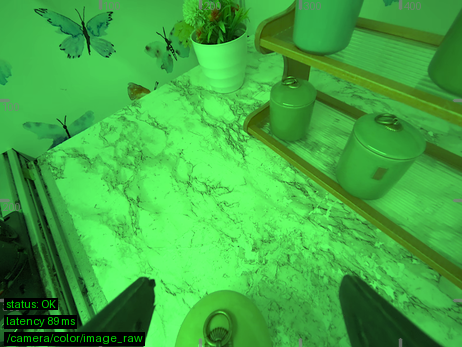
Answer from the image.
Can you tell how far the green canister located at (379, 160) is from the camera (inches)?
9.2
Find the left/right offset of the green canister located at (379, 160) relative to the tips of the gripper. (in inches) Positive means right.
6.2
